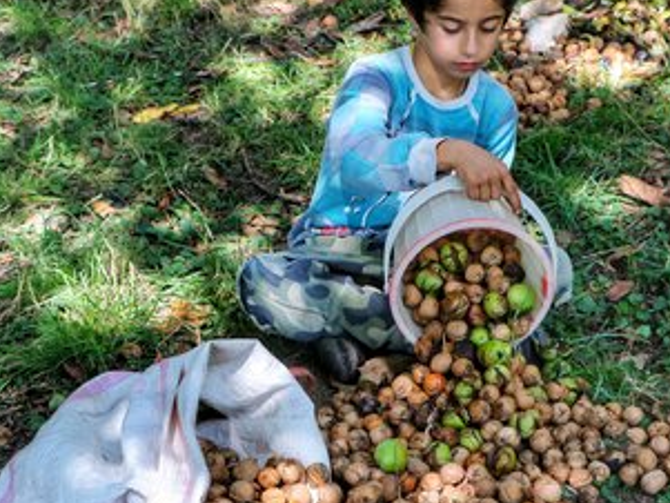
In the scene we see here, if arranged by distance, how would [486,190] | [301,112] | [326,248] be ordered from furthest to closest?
[301,112]
[326,248]
[486,190]

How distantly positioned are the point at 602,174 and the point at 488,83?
3.14 feet

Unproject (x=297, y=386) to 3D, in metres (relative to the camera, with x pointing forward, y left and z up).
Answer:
(3.20, 0.10, -0.36)

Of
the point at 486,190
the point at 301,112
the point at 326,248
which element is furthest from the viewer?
the point at 301,112

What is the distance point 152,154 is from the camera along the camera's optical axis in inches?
178

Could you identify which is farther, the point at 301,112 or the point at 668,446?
the point at 301,112

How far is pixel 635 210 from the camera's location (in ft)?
13.4

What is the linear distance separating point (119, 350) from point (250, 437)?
613 millimetres

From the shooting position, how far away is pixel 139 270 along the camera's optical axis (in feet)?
12.9

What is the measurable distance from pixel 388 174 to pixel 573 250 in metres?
1.07

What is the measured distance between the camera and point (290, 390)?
3181 mm

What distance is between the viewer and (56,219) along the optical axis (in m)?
4.23

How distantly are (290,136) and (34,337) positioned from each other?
52.2 inches

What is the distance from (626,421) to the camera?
3.28 metres

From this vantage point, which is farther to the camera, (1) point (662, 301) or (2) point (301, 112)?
(2) point (301, 112)

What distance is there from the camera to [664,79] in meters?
4.66

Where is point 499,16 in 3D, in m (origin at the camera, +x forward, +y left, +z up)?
(3.18, -0.44, 0.63)

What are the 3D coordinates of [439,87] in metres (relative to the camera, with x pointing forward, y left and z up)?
(3.40, -0.30, 0.47)

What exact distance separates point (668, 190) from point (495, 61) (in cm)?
108

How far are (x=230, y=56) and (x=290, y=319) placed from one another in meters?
1.83

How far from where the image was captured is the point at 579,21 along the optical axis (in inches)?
196

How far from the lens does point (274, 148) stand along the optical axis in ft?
14.8
